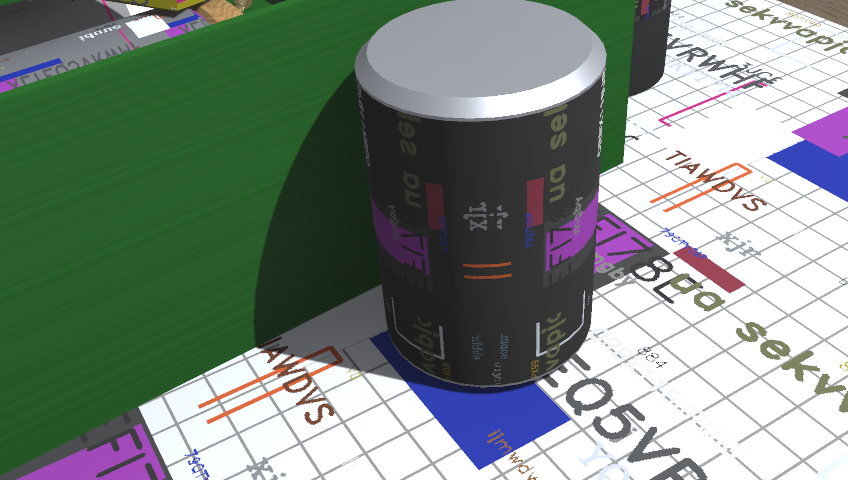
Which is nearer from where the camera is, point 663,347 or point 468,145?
point 468,145

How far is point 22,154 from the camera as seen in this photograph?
246 mm

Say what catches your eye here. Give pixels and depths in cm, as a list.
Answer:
- can (484, 184): 25.1 cm

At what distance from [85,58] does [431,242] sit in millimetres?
164

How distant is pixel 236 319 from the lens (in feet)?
1.043

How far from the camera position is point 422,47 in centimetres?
26.6

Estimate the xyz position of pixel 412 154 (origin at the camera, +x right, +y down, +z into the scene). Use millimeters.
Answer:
(-3, -24, 253)

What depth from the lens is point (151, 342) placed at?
0.987 feet

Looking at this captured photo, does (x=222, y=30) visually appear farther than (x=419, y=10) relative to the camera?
No

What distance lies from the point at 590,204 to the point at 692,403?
75 millimetres

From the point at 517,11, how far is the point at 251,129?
3.57 inches

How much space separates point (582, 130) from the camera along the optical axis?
0.837 feet

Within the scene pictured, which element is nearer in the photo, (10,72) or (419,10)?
(419,10)

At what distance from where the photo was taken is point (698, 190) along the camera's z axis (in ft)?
1.273

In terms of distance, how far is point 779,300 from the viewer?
33.0 cm

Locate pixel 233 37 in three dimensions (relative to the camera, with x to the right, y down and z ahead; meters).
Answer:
(-0.056, -0.059, 0.266)

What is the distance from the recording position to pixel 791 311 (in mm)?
325

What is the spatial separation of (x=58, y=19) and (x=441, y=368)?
266 millimetres
